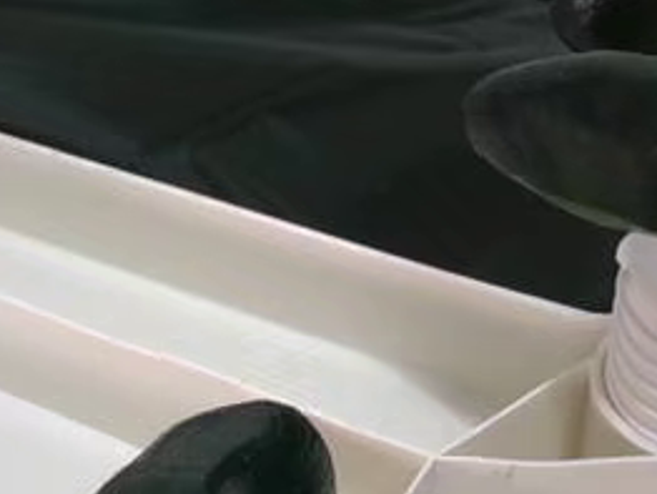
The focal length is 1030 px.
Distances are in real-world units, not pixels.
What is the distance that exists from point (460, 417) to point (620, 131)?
104 mm

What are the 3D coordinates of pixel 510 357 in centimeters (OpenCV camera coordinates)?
(3.9, 2.4, 21.7)

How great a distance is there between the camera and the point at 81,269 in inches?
10.63

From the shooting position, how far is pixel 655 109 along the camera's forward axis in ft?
0.43

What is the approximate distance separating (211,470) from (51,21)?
0.37 meters

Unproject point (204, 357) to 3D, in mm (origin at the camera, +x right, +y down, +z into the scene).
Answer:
(-28, 26, 242)

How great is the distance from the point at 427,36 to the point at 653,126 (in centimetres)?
28.8

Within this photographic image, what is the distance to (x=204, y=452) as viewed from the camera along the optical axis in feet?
0.28

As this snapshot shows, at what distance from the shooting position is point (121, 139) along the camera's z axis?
0.35 meters

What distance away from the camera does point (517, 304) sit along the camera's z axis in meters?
0.21

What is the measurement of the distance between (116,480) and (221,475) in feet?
0.03

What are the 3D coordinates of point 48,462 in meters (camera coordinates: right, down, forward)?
(-0.058, 0.045, 0.221)

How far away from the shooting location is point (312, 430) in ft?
0.34

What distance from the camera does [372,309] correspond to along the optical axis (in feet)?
0.77

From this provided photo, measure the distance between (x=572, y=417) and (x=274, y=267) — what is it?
0.08 meters

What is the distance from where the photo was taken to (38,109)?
36.5 cm

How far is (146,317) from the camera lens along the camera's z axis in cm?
25.4
